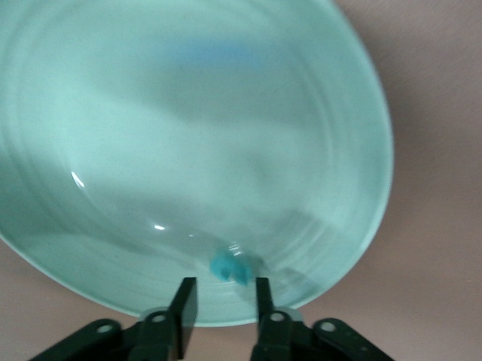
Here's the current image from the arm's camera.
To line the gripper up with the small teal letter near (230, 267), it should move 0.3 centimetres right and 1.3 centimetres up.
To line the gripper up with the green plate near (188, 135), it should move 1.6 centimetres left and 8.7 centimetres up.
